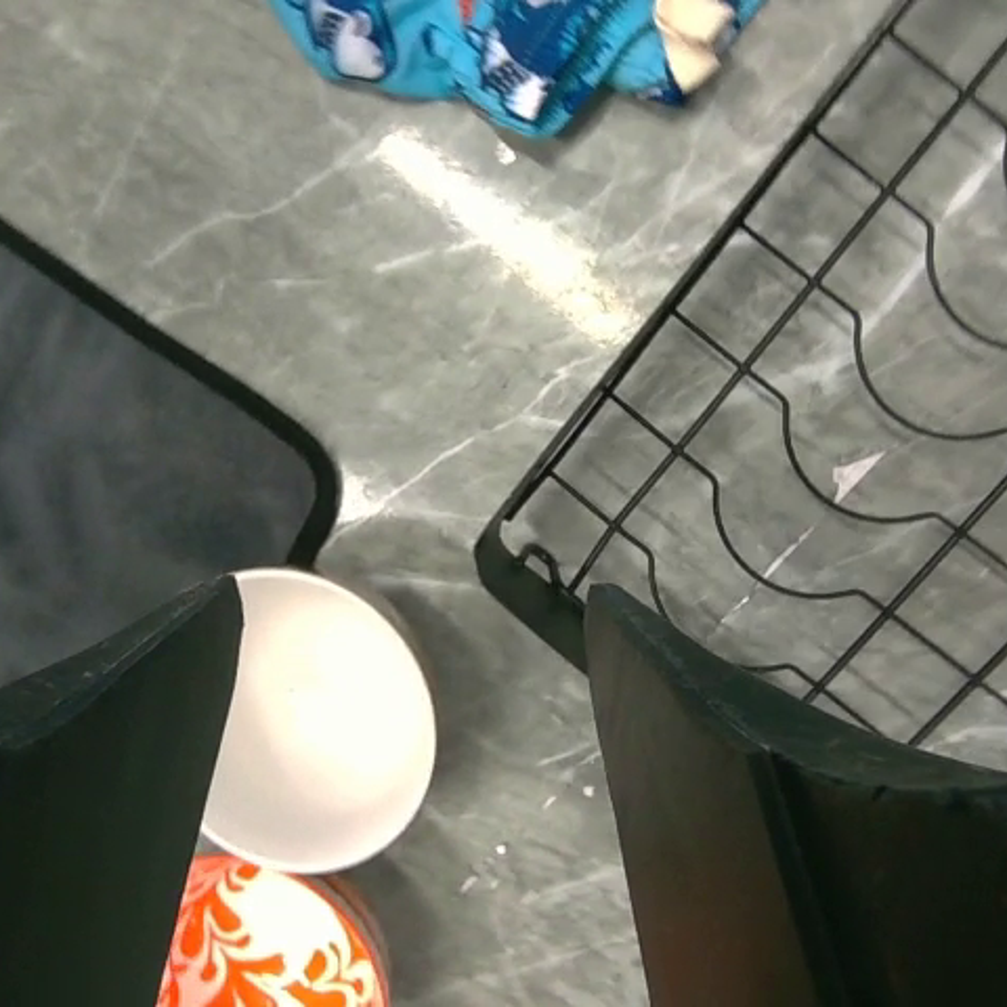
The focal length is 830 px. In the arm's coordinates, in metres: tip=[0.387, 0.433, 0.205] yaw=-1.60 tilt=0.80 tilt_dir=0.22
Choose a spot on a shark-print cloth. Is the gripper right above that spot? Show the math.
Shark-print cloth: pixel (527, 61)
Where the gripper would land: (542, 499)
Error right in the image ≈ -0.002 m
Error up in the image ≈ 0.153 m
Image right, in the arm's axes = (cos(yaw), sin(yaw)) = (cos(-1.60), sin(-1.60)) = (-0.029, -1.000)
Image up, in the arm's axes = (-sin(yaw), cos(yaw)) = (1.000, -0.029)
Move = error right * image right + error up * image up = -0.002 * (-0.029, -1.000) + 0.153 * (1.000, -0.029) = (0.153, -0.002) m
Target = tip + move = (0.387, 0.433) + (0.153, -0.002) = (0.540, 0.431) m
Distance to move = sqrt(0.153^2 + (-0.002)^2) = 0.153 m
Lined up (within 0.02 m)? 0.153 >= 0.02, so no
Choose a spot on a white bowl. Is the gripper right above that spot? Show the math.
White bowl: pixel (326, 760)
Where the gripper would land: (542, 499)
Error right in the image ≈ -0.088 m
Error up in the image ≈ -0.113 m
Image right, in the arm's axes = (cos(yaw), sin(yaw)) = (cos(-1.60), sin(-1.60)) = (-0.029, -1.000)
Image up, in the arm's axes = (-sin(yaw), cos(yaw)) = (1.000, -0.029)
Move = error right * image right + error up * image up = -0.088 * (-0.029, -1.000) + (-0.113) * (1.000, -0.029) = (-0.110, 0.091) m
Target = tip + move = (0.387, 0.433) + (-0.110, 0.091) = (0.277, 0.524) m
Distance to move = sqrt((-0.110)^2 + 0.091^2) = 0.143 m
Lined up (within 0.02 m)? 0.143 >= 0.02, so no
